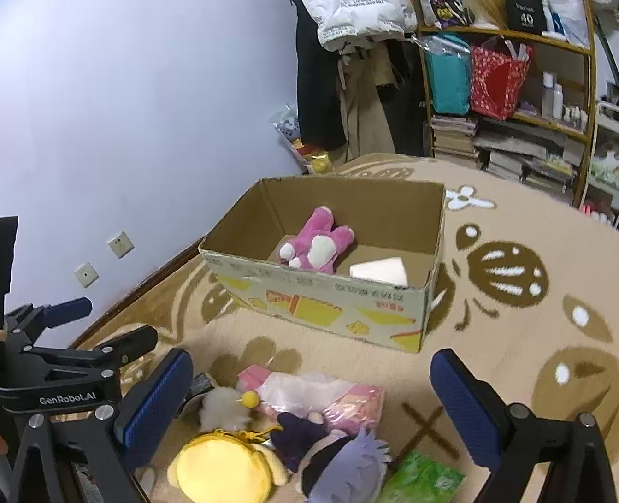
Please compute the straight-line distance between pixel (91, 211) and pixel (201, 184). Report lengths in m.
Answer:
Roughly 0.49 metres in a straight line.
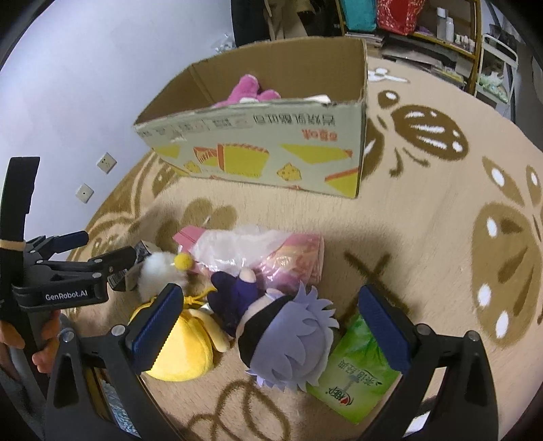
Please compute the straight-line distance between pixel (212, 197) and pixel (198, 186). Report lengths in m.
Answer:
Roughly 0.03 metres in a straight line.
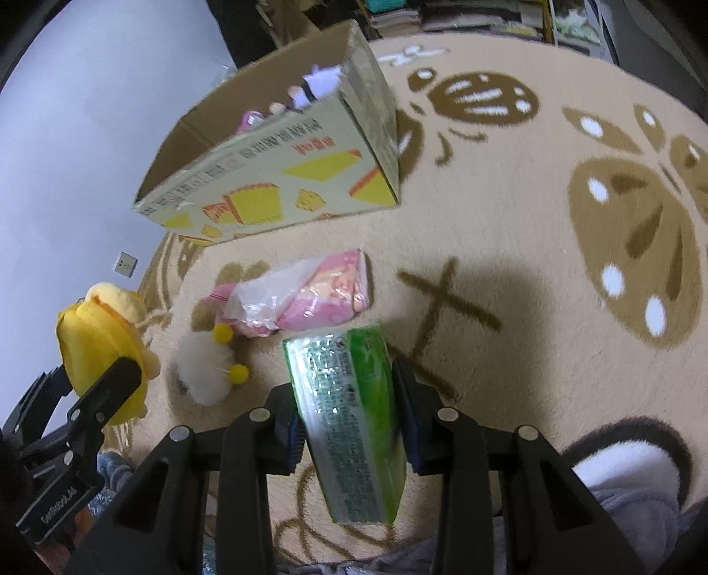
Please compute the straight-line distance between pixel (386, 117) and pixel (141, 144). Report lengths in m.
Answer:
Roughly 1.09 metres in a straight line.
